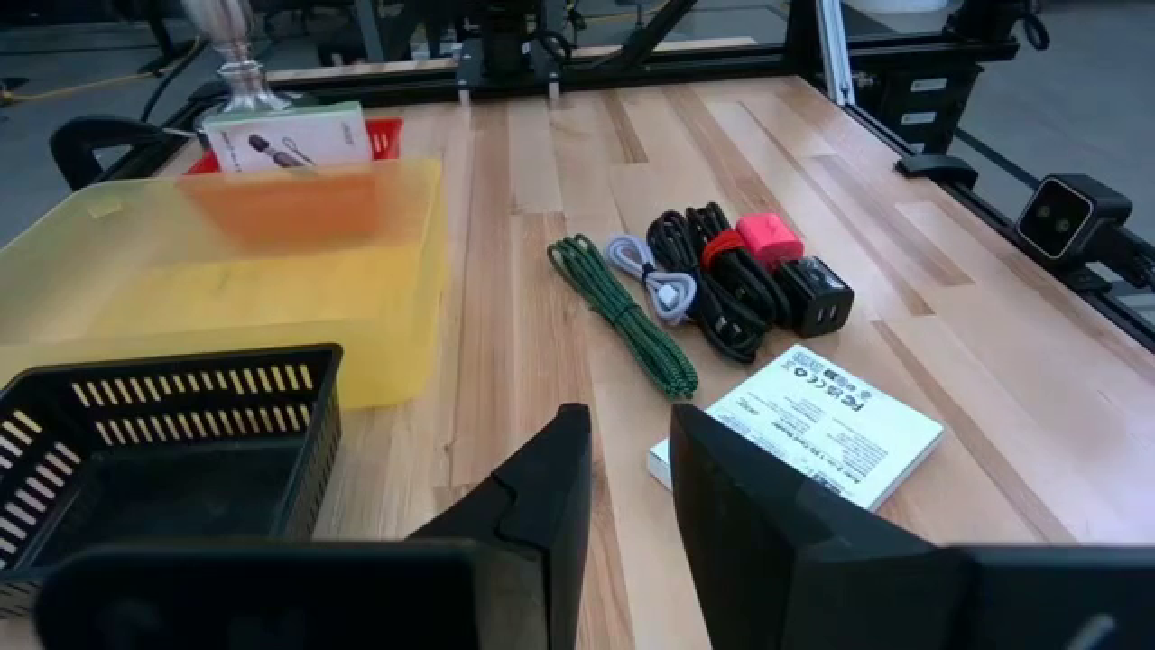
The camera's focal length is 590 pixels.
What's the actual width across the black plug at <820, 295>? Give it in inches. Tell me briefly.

The span of the black plug at <820, 295> from edge to edge is 1.2 in.

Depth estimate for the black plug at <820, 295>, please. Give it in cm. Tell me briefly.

From the lens, the black plug at <820, 295> is about 33.5 cm away.

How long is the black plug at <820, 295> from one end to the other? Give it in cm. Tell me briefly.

Taking its longest dimension, the black plug at <820, 295> measures about 4.6 cm.

